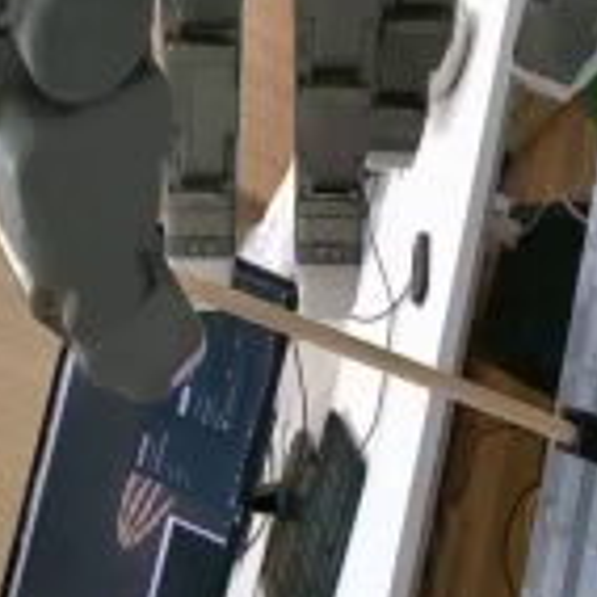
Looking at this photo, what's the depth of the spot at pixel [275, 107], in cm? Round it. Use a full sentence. From the lens, the spot at pixel [275, 107] is about 248 cm away.
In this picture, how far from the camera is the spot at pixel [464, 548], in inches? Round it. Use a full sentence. From the lens, the spot at pixel [464, 548] is about 68 in away.
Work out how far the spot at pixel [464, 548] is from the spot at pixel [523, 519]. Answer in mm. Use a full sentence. The segment joining the spot at pixel [464, 548] and the spot at pixel [523, 519] has a length of 297 mm.
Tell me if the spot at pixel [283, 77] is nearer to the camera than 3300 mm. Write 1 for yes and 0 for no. 1
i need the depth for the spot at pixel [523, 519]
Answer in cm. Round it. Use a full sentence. The z-distance from the camera to the spot at pixel [523, 519] is 147 cm.
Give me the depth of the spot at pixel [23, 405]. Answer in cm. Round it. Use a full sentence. The spot at pixel [23, 405] lies at roughly 238 cm from the camera.
